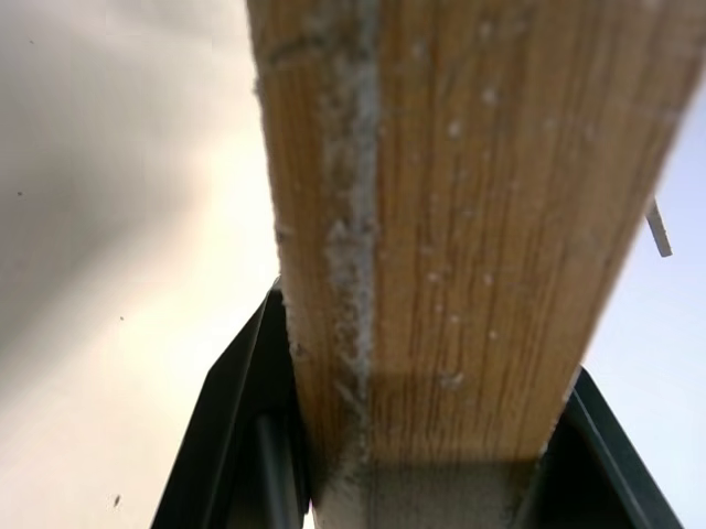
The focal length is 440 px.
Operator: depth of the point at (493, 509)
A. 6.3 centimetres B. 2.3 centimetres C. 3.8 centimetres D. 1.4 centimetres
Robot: A
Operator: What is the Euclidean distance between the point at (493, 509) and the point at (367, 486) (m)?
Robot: 0.019 metres
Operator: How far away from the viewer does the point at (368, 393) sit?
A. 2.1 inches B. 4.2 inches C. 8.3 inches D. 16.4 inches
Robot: A
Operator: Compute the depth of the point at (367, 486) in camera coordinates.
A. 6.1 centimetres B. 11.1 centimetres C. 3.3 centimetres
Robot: A
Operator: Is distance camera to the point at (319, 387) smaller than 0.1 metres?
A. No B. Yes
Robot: B
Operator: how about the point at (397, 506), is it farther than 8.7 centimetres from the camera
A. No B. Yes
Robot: A
